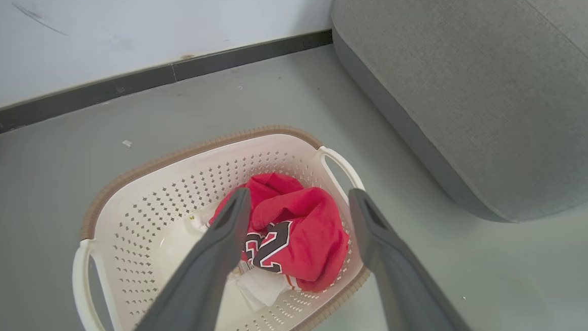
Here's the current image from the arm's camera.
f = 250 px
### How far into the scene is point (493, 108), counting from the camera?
34.3 cm

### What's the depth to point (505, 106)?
33.1 cm

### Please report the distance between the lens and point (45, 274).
34.2 cm

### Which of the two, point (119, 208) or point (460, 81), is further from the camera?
point (460, 81)

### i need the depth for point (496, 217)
42.1 cm

